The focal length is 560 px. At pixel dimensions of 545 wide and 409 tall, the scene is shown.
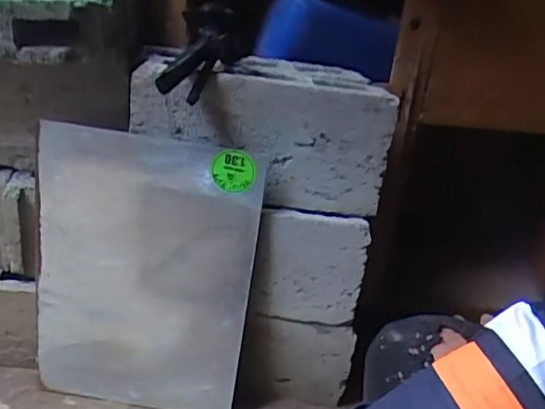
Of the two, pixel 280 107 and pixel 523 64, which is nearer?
pixel 280 107

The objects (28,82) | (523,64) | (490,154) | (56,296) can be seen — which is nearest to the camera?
(28,82)

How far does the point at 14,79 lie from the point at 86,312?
0.413 m

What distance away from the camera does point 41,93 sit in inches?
32.38

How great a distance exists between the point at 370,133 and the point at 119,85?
0.384 metres

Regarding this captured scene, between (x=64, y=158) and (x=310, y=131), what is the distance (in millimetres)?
382

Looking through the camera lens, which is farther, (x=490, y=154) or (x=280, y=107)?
(x=490, y=154)

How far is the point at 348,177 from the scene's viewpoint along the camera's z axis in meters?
0.885

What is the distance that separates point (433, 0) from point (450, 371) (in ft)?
2.824

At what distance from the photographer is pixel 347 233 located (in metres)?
0.901

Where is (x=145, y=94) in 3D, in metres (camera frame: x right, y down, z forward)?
(-0.184, -0.160, 0.800)

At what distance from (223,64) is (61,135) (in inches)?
10.62

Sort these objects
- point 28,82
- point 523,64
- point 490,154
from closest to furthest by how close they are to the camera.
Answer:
point 28,82 < point 523,64 < point 490,154

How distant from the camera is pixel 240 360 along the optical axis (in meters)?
0.997

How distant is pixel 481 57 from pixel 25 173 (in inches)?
34.19

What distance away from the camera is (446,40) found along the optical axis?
1067mm

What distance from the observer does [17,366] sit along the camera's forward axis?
103.4 centimetres

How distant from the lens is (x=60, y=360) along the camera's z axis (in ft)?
3.313

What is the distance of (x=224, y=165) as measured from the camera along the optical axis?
2.769 ft

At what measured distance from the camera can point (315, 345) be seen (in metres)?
1.012

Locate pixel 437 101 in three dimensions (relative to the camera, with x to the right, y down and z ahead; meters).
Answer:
(0.328, -0.205, 1.117)

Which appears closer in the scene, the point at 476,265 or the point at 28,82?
the point at 28,82

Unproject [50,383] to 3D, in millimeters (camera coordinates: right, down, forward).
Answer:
(-408, 327, 1006)
